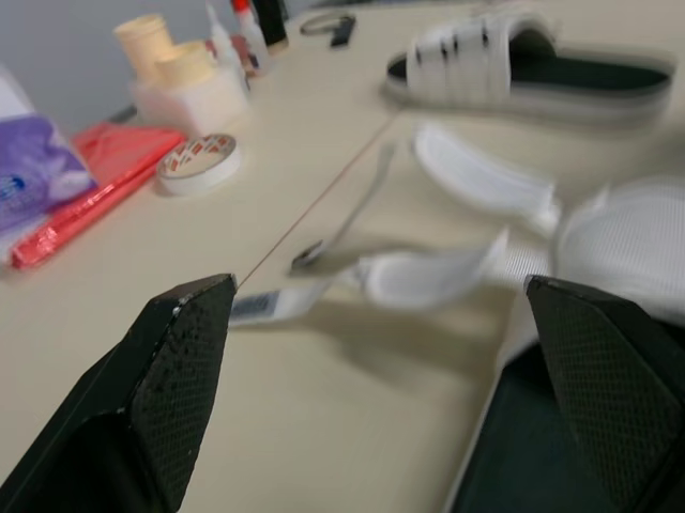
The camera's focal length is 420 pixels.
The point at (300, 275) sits 269 millimeters from the camera.
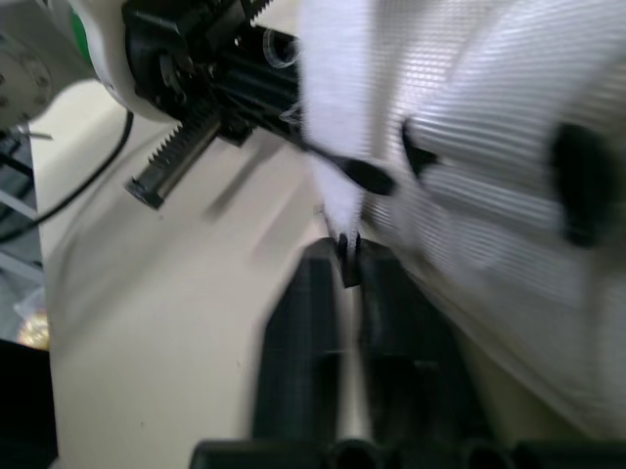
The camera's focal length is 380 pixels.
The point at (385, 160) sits 79 millimeters from the camera.
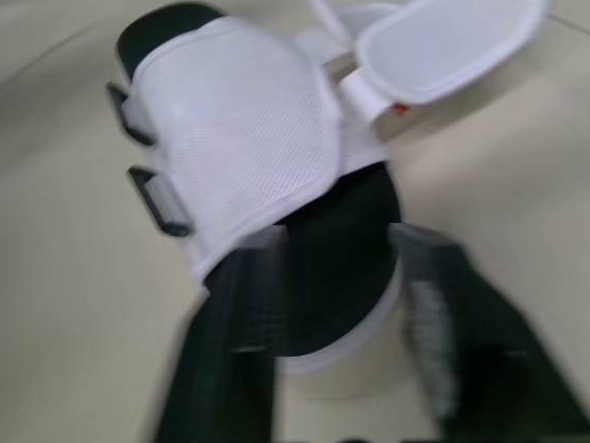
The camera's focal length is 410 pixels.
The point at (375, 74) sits 168 millimeters from the camera.
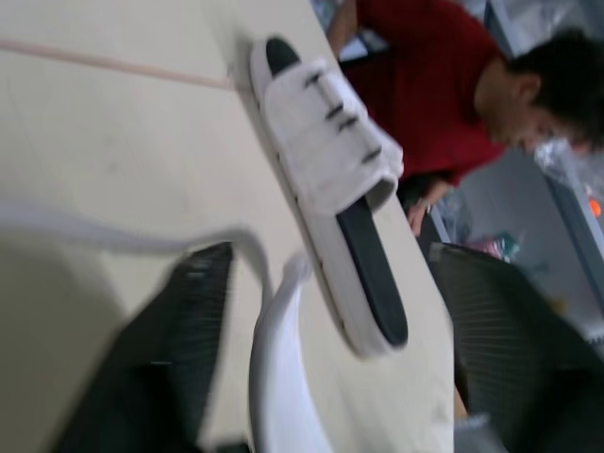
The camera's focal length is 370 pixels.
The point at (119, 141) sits 141 millimeters from the camera.
